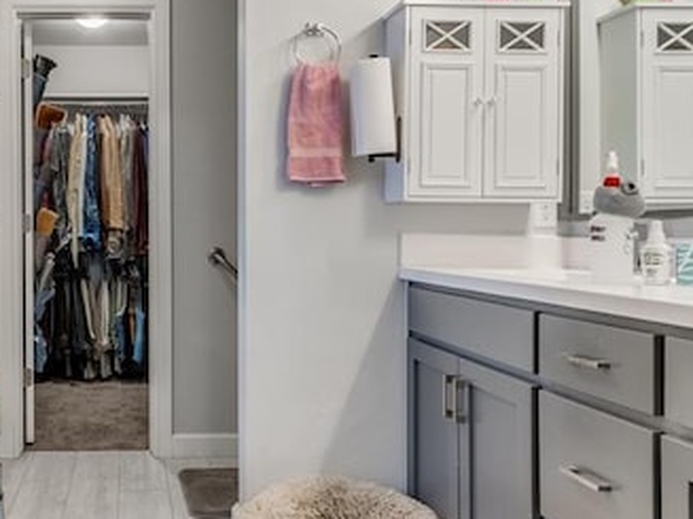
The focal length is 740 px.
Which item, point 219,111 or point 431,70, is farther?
point 219,111

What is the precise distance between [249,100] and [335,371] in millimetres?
936

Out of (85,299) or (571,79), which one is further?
(85,299)

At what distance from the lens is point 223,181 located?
11.0 ft

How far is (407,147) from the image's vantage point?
2.32 metres

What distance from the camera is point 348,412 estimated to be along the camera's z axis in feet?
8.17

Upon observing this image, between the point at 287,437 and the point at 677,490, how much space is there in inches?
53.4

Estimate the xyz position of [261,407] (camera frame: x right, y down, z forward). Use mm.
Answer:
(-284, 483, 2430)

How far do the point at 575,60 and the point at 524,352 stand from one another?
121cm

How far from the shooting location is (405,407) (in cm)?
252

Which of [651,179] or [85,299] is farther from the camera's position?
[85,299]

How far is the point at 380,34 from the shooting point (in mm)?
2452

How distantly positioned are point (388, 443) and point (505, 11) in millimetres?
1420

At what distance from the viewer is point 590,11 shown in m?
2.46

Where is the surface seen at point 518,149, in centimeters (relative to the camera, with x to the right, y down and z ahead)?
(52, -34, 239)

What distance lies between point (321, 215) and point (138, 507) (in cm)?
128

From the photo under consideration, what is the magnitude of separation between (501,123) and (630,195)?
60cm

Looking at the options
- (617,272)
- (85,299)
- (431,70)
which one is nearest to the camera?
(617,272)

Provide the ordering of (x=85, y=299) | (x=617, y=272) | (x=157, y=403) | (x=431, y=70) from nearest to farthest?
(x=617, y=272) → (x=431, y=70) → (x=157, y=403) → (x=85, y=299)

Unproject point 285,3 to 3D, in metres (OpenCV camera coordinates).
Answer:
(-0.20, -0.84, 2.37)

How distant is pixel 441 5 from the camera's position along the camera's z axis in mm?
2276

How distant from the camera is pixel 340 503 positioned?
2302 mm

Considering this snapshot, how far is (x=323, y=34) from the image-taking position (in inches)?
94.1
